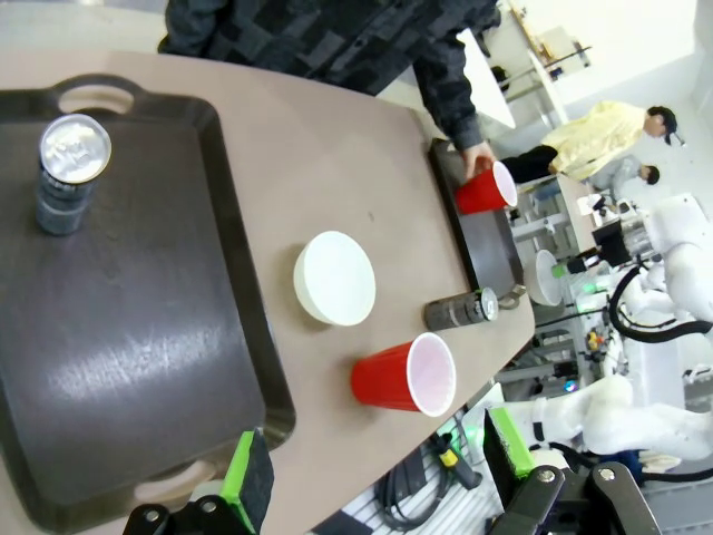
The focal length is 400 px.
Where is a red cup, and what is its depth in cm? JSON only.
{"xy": [392, 385], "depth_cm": 44.2}
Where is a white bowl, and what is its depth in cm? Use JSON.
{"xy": [335, 283], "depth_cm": 45.9}
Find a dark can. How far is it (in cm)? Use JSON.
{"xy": [75, 144], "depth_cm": 21.3}
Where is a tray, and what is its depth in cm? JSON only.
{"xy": [139, 361], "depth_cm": 31.8}
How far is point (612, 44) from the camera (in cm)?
288.8
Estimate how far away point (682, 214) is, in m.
0.556
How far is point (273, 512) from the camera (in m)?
0.372
